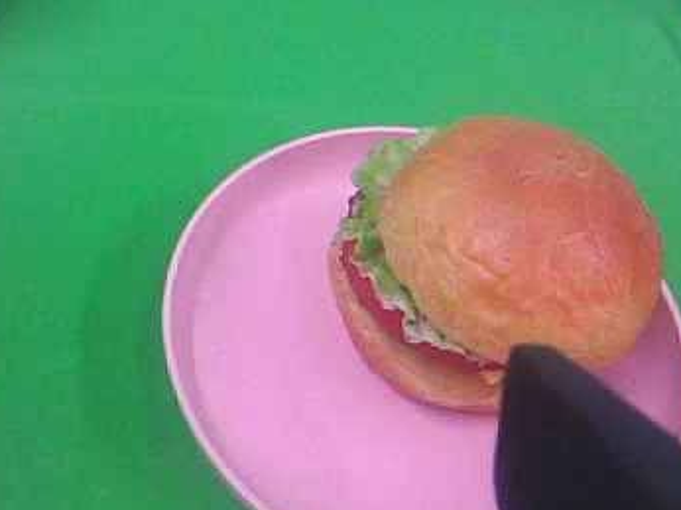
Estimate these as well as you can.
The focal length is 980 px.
sideways move needed to align with the pink plate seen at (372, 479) in inches?
=> For the pink plate: 2.2 in to the right.
Are my finger tips less than 4 in off from the burger?
=> no
How far in front of the tool tip does the pink plate sit along the gripper's axis, ignoring sideways offset in inches?
=> About 7.5 in, forward only.
